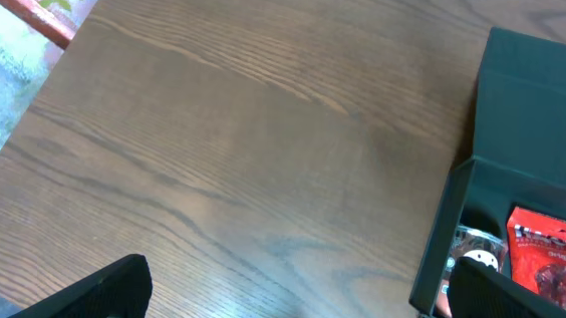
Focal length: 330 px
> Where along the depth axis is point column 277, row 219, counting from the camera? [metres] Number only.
0.457
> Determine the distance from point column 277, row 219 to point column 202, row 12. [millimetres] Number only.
380
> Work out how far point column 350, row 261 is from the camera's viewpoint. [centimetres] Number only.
42.8
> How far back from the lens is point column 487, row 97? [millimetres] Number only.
417
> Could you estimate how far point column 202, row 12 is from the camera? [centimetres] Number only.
56.8
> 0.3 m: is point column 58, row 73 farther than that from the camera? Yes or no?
Yes
